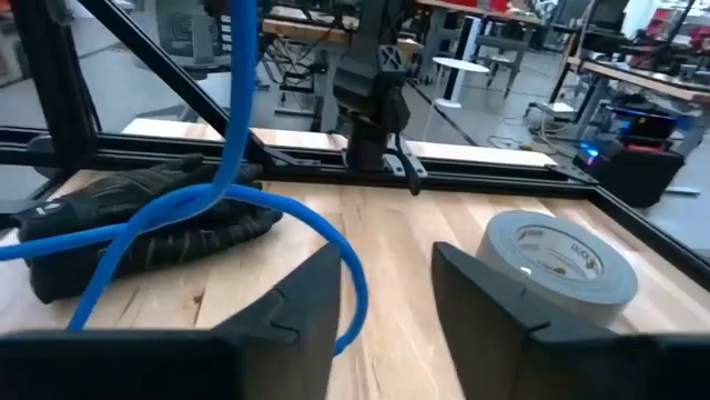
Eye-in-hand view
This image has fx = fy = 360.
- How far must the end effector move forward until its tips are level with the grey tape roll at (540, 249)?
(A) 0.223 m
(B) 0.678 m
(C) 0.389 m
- (A)
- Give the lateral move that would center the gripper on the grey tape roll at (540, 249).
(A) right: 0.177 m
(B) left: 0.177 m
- (A)
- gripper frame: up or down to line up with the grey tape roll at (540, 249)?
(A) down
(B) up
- (A)
